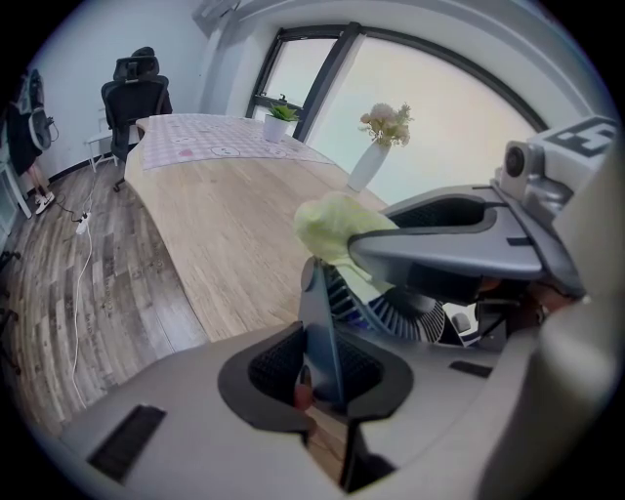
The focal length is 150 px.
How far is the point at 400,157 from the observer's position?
767 millimetres

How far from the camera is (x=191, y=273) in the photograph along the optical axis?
12.6 centimetres

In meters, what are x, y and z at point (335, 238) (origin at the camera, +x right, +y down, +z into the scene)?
(0.015, -0.007, 0.095)

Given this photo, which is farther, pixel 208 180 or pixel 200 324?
pixel 208 180

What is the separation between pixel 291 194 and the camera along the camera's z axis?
0.298 m

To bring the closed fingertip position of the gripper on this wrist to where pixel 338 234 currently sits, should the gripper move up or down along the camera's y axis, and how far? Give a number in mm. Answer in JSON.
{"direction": "up", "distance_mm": 63}

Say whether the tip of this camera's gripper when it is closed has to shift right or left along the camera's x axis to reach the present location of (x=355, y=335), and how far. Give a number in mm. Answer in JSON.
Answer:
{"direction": "right", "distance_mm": 19}

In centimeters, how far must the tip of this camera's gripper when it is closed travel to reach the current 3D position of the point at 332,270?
3.9

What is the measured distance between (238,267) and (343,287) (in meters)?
0.117

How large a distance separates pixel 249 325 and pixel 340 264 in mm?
101

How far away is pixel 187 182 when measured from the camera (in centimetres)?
19.8

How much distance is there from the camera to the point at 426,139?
0.625m

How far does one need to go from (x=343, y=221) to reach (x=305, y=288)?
69 mm

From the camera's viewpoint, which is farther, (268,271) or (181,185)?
(181,185)

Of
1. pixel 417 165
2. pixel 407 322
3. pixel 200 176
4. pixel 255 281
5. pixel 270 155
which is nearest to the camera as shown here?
pixel 407 322

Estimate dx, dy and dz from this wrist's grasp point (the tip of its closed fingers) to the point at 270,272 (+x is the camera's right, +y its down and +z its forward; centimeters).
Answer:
(-5.7, -2.7, 5.7)

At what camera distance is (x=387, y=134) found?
0.350m

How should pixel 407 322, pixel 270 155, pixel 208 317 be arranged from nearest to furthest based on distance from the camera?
1. pixel 407 322
2. pixel 208 317
3. pixel 270 155

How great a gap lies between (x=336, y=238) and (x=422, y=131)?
1.091m

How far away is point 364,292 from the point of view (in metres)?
0.091

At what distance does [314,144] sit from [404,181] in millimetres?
804

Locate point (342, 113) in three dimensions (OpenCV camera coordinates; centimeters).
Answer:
(22.2, -103.2, 86.7)

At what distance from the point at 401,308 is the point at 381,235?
0.185 ft

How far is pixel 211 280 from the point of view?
132 mm

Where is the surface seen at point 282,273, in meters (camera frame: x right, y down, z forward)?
(-0.036, 0.028, 0.173)

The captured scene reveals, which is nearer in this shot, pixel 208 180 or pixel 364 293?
pixel 364 293

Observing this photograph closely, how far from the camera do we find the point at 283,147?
0.514 m
